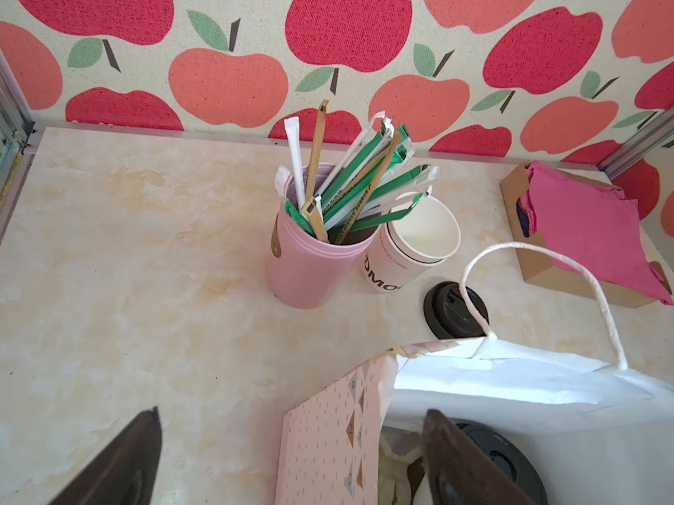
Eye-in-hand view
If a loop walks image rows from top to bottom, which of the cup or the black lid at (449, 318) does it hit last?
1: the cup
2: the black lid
2

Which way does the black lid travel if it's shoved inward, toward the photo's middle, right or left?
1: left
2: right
1

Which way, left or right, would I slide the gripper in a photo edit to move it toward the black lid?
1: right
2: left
1

